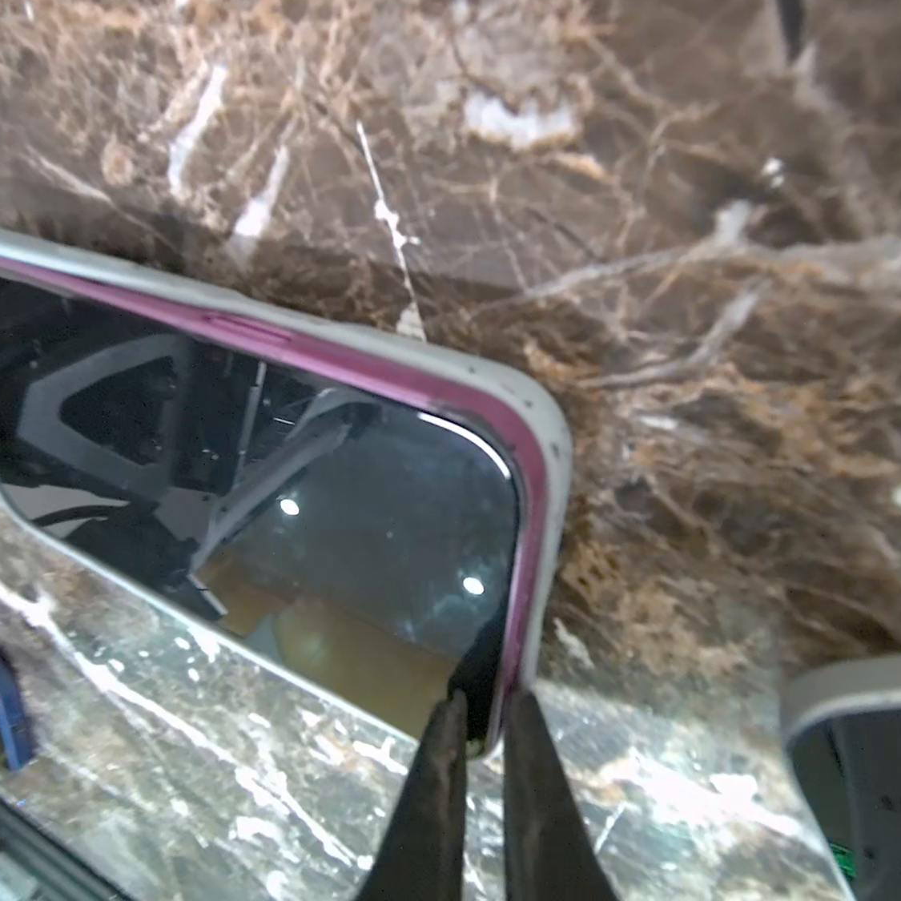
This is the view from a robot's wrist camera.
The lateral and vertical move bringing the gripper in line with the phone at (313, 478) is 29 millimetres to the left and 37 millimetres up.
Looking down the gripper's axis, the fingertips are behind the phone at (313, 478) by 17 millimetres.
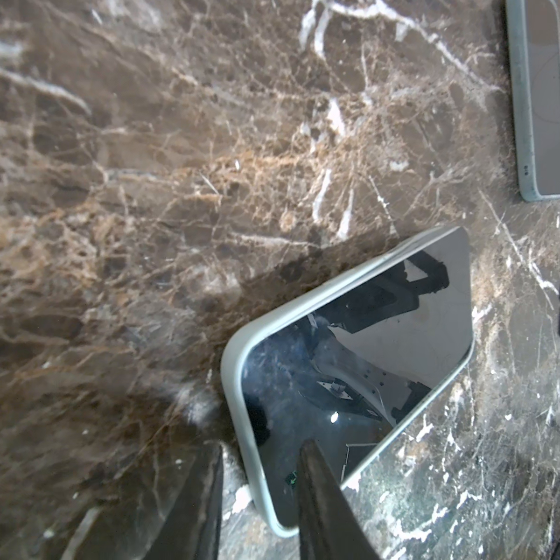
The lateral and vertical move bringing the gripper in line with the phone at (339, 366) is 31 millimetres to the right and 8 millimetres up.
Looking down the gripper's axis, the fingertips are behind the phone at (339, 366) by 30 millimetres.
